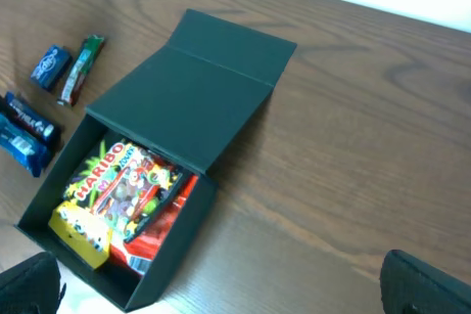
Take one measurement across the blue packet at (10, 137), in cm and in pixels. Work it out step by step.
True span ≈ 3.8 cm
Edges: (3, 146), (18, 127)
Apparent span = √((18 − 3)² + (146 − 127)²) = 24 px
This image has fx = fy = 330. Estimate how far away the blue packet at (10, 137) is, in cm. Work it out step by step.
Depth = focal length × true span / apparent span = 330 × 3.8 / 24 = 52.2 cm
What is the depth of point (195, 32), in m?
0.548
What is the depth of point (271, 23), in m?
0.521
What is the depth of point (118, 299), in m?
0.384
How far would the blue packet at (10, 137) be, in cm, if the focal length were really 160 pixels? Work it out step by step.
Depth = focal length × true span / apparent span = 160 × 3.8 / 24 = 25.3 cm
